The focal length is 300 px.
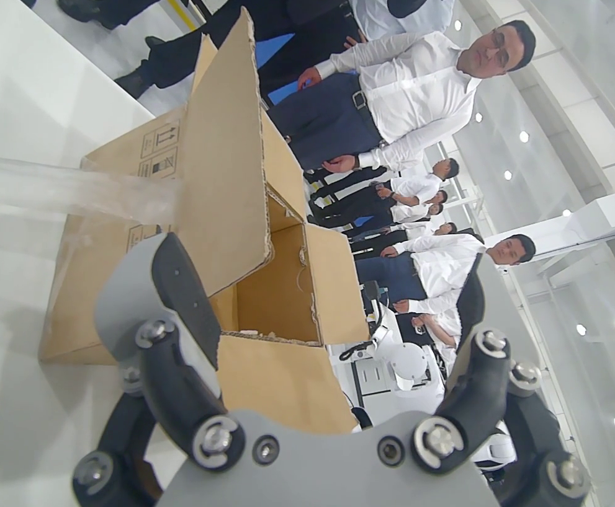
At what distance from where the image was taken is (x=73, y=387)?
0.29 meters

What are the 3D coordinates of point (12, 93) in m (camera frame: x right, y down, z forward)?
(-0.312, -0.168, 0.301)

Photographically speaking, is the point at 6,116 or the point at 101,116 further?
the point at 101,116

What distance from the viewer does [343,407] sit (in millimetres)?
411

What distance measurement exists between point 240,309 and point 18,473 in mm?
350

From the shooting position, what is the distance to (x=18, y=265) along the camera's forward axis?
0.28 metres

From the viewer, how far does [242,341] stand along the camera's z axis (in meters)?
0.28

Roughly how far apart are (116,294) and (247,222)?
0.09 m

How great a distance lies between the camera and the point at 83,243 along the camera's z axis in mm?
297

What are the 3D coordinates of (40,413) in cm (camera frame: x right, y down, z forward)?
(-23.5, 14.1, 26.1)

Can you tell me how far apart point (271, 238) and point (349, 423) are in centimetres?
33.9

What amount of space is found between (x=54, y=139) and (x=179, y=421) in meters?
0.41

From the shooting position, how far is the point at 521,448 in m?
0.07

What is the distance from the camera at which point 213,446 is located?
58 millimetres

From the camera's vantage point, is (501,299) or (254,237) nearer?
(501,299)

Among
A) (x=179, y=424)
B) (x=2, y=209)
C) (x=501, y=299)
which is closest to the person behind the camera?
(x=179, y=424)

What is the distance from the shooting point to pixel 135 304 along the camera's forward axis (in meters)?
0.08

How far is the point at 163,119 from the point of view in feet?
1.03

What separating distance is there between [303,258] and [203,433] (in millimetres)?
480

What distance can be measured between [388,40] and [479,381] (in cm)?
144.7

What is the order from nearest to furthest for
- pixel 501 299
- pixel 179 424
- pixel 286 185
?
pixel 179 424 < pixel 501 299 < pixel 286 185

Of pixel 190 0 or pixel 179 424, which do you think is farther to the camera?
pixel 190 0

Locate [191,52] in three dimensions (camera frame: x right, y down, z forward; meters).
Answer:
(-0.501, -0.861, 1.236)
